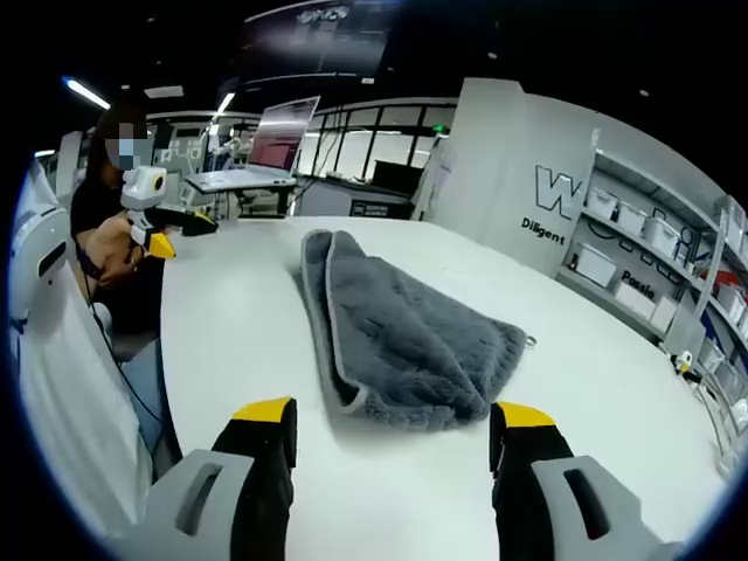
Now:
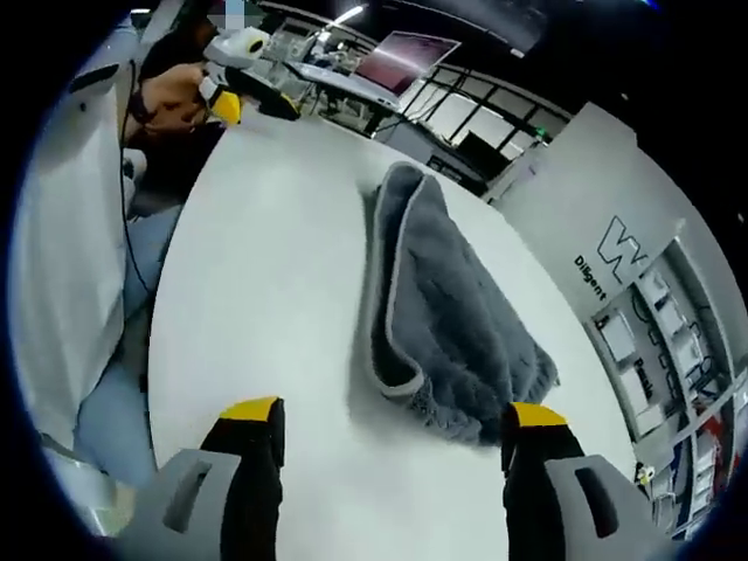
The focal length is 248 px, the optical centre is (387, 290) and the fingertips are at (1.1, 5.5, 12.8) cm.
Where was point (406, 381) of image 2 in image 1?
[358, 399]
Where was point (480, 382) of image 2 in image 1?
[434, 376]
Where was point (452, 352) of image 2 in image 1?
[402, 365]
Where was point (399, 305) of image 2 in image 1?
[345, 349]
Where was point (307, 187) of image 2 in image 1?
[248, 287]
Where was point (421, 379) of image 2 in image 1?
[364, 391]
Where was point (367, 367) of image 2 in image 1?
[334, 402]
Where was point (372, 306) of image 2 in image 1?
[324, 359]
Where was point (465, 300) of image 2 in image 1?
[395, 322]
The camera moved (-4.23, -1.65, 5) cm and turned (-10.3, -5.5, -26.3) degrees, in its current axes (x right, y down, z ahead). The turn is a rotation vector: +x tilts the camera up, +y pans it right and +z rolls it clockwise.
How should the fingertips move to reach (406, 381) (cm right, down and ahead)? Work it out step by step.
Same point in image 1: (358, 399)
Lens distortion: too large to triangulate
Estimated depth ≈ 13.8 cm
Right of the camera ≈ 1.1 cm
Down from the camera ≈ 5.3 cm
Offset = (right, down, depth) - fingertips = (1.1, 5.3, 13.8) - (1.1, 5.5, 12.8) = (0.0, -0.2, 1.0) cm
Between the fingers? maybe
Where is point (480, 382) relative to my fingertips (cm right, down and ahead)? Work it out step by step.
Same point in image 1: (434, 376)
Lens distortion: too large to triangulate
Estimated depth ≈ 17.8 cm
Right of the camera ≈ 7.4 cm
Down from the camera ≈ 7.3 cm
Offset = (right, down, depth) - fingertips = (7.4, 7.3, 17.8) - (1.1, 5.5, 12.8) = (6.3, 1.8, 5.0) cm
Between the fingers? no
